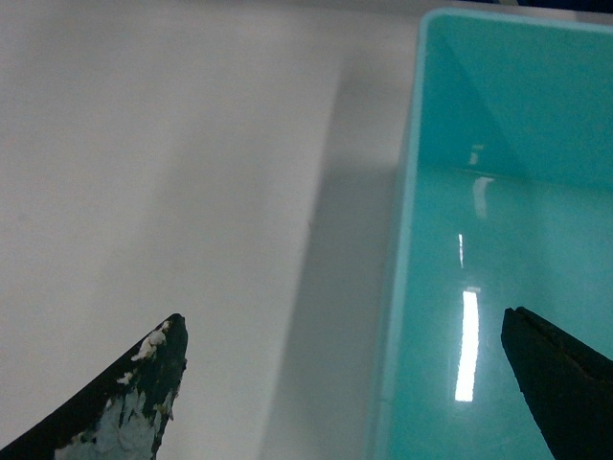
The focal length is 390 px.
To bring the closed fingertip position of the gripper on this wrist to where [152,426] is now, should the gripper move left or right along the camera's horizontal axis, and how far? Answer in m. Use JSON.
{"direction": "left", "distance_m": 0.043}

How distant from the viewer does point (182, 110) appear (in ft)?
0.959

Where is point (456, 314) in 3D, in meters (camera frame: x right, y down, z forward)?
(0.078, 0.043, 0.213)

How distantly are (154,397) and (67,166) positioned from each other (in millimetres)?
246

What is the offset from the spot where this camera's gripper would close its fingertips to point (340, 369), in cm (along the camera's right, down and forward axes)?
(0.5, 4.6, 10.2)

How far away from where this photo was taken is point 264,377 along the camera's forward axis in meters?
0.200

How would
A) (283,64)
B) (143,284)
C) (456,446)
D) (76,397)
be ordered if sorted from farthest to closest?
1. (283,64)
2. (143,284)
3. (456,446)
4. (76,397)

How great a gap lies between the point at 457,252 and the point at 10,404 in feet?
0.828

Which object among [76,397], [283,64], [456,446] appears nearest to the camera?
[76,397]

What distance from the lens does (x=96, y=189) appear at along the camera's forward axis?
0.257m

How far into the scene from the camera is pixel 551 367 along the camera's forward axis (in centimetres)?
8.1

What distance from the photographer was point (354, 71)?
311 millimetres

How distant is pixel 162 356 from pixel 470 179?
226mm

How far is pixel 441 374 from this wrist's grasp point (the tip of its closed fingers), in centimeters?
12.3

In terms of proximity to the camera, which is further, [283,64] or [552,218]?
[283,64]

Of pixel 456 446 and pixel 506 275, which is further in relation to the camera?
pixel 506 275

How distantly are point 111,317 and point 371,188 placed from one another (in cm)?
17.4

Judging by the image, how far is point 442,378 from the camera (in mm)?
198

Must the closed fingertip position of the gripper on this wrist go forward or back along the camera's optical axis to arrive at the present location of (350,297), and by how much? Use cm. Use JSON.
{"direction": "forward", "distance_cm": 12.0}

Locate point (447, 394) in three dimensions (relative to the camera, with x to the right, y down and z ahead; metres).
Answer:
(0.067, 0.079, 0.194)

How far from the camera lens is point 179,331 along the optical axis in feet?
0.307

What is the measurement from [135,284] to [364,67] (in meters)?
0.238

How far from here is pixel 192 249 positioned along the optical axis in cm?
23.5

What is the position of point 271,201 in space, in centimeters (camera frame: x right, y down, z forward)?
(-2.8, -2.4, 25.2)

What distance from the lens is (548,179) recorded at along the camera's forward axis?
247 millimetres

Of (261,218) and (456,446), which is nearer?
(456,446)

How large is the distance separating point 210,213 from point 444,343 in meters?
0.160
